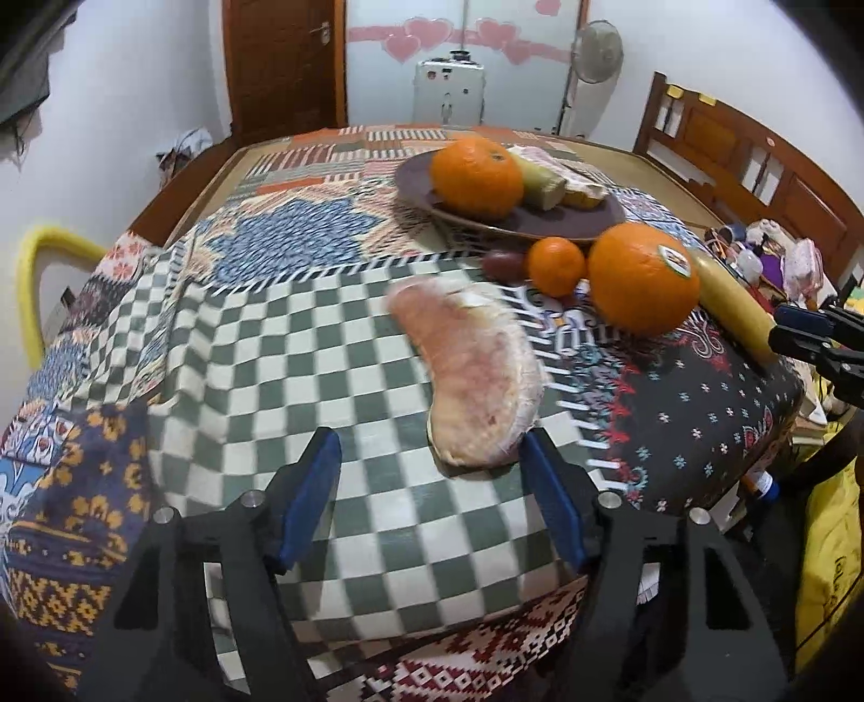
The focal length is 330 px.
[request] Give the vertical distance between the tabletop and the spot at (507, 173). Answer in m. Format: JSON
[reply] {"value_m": 0.049}
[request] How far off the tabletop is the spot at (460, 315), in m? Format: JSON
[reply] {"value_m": 0.023}
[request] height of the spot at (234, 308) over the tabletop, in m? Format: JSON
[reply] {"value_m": 0.000}
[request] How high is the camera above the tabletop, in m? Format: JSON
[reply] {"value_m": 0.119}
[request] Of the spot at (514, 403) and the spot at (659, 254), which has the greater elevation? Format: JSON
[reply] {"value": "spot at (659, 254)"}
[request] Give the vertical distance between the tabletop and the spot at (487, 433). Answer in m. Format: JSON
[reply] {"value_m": 0.016}
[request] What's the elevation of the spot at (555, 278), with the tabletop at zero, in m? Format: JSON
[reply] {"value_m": 0.017}
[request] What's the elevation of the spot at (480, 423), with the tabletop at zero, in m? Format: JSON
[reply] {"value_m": 0.017}
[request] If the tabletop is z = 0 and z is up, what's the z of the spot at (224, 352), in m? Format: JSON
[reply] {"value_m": 0.000}
